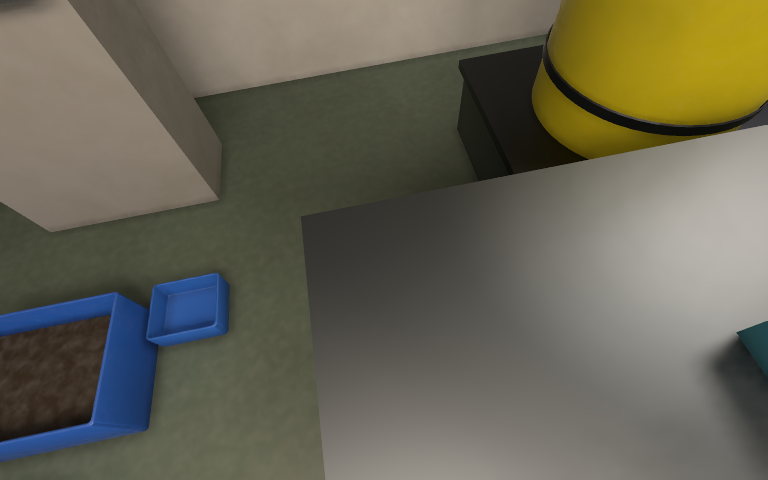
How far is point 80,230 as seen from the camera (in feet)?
6.067

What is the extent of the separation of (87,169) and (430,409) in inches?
68.92

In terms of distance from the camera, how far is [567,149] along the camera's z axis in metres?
1.386

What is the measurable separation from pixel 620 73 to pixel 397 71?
1.476 metres

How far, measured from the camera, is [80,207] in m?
1.750

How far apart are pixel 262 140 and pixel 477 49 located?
4.816 feet

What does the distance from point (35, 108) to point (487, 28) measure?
227.4 centimetres

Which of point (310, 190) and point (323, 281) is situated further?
point (310, 190)

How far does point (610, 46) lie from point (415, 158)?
1.011m

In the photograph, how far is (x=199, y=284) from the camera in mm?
1597

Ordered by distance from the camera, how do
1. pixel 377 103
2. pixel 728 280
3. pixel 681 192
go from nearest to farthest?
pixel 728 280 < pixel 681 192 < pixel 377 103

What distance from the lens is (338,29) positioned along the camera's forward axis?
2.117 m

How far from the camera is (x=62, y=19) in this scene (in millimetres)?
1093

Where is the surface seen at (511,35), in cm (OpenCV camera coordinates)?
(81.3, -130.4, 235.6)

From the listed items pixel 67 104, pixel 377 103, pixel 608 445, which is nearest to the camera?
pixel 608 445

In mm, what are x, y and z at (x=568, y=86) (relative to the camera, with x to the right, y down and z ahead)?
(619, -515, 1240)

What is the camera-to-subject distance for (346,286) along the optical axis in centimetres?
71.1

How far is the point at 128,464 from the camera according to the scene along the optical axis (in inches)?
51.76

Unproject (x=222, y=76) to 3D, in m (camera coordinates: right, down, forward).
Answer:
(-0.972, -0.984, 2.223)

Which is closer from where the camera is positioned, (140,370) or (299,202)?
(140,370)

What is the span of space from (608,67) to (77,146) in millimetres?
1926

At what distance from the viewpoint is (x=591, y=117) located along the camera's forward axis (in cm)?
123.9

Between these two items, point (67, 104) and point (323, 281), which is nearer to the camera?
point (323, 281)
